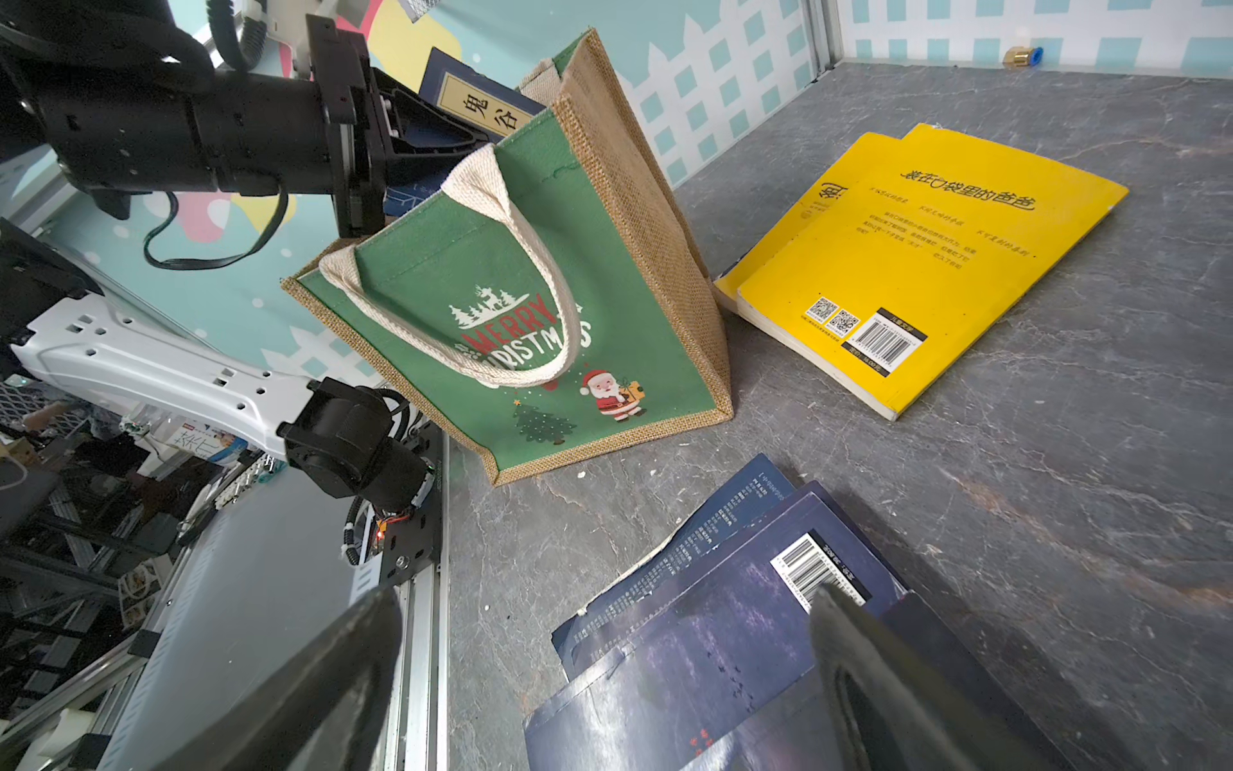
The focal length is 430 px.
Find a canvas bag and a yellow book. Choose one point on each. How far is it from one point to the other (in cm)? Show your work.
Canvas bag: at (524, 303), depth ≈ 30.1 cm
Yellow book: at (883, 290), depth ≈ 30.6 cm
Offset across the image ≈ 25.5 cm
Depth offset = 30.6 - 30.1 = 0.5 cm
Straight-line distance = √(offset across the image² + depth offset²) = √(25.5² + 0.5²) = 25.5 cm
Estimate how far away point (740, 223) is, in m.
0.502
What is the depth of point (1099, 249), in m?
0.282
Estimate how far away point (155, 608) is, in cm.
65.6
